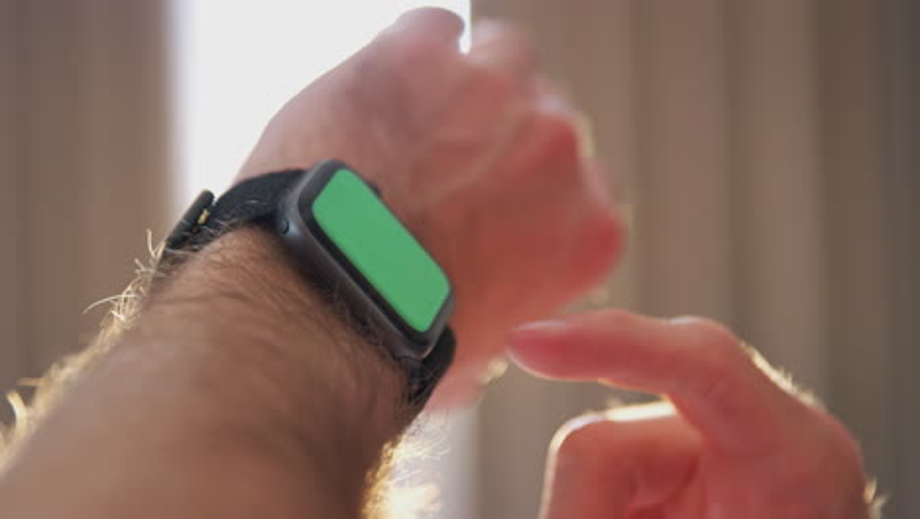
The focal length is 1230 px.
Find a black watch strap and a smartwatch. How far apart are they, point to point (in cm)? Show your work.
Black watch strap: pixel (264, 215), depth ≈ 25.4 cm
Smartwatch: pixel (343, 258), depth ≈ 24.0 cm
Difference in the image plane ≈ 2.0 cm
Depth difference = 25.4 − 24.0 = 1.4 cm
Straight-line distance = √(difference in the image plane² + depth difference²) = √(2.0² + 1.4²) = 2.4 cm
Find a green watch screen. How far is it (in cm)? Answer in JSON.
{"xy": [382, 248], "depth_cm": 25.2}
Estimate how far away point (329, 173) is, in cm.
25.4
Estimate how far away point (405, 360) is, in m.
0.248
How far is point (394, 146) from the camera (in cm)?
34.4
